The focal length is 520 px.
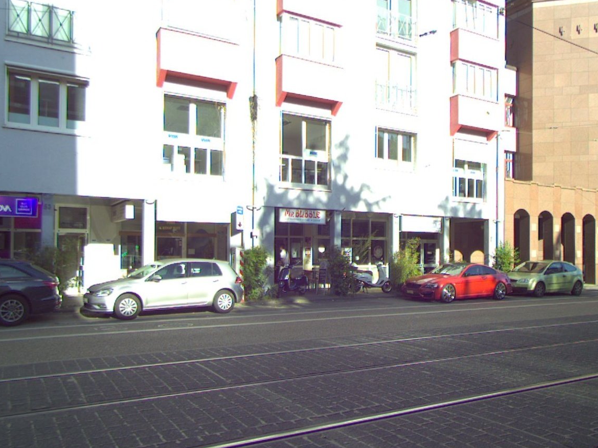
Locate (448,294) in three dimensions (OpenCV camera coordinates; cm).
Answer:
(534, 242, 1835)

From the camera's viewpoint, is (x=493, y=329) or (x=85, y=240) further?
(x=85, y=240)

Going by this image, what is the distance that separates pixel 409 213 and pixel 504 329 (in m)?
11.8

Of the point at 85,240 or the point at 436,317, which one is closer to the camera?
the point at 436,317

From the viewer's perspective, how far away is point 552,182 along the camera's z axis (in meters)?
29.6

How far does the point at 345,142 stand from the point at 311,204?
275cm

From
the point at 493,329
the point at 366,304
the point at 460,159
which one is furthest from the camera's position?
the point at 460,159

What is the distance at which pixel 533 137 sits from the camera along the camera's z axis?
29936 mm

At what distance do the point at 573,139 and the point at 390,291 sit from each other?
16.9 meters

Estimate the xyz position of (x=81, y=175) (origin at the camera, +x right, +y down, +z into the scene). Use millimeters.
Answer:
(-6220, -1325, 14828)

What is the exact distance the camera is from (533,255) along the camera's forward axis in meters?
25.0

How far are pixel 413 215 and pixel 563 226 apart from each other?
9805 millimetres

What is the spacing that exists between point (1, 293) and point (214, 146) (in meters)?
7.83

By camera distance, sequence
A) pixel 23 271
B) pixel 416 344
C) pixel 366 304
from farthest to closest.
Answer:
1. pixel 366 304
2. pixel 23 271
3. pixel 416 344

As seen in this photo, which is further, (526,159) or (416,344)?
(526,159)

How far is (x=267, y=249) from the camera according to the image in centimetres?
1768

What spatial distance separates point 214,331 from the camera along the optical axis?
33.9 ft

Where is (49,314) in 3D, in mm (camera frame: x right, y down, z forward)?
(-6485, 2259, 13322)

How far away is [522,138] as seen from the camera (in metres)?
30.7

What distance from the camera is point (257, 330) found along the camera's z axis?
10.5 m

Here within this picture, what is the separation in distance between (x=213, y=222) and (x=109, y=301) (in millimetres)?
7732

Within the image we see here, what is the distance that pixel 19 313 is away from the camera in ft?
38.0

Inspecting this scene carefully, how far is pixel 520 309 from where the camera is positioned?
47.3ft
